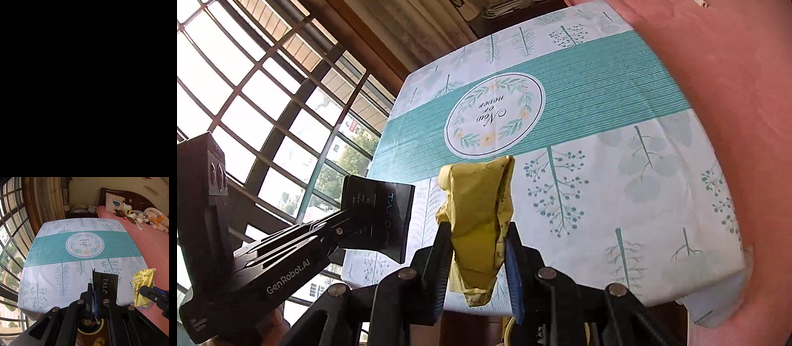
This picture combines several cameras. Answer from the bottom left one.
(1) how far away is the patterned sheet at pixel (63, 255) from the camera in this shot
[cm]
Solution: 37.9 centimeters
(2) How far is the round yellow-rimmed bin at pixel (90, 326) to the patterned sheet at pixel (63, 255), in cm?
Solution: 70.2 centimeters
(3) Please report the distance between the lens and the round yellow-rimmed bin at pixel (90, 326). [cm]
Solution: 57.7 centimeters
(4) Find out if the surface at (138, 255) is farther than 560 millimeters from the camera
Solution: nope
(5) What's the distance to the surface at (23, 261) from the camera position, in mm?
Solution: 656 millimeters
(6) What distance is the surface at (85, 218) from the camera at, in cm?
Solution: 60.9 centimeters
